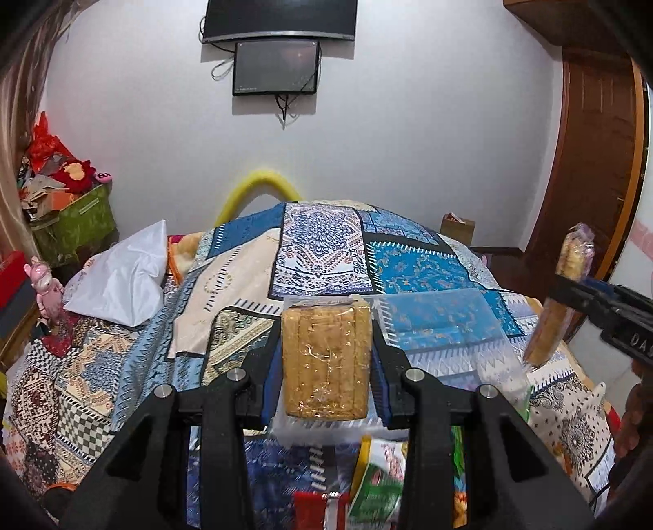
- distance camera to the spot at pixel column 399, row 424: 67 millimeters
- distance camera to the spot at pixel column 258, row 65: 829 millimeters
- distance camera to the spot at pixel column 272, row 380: 84 millimeters
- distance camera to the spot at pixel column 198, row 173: 1134 millimeters
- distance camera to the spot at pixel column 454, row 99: 1074 millimeters
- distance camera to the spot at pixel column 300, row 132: 1118 millimeters
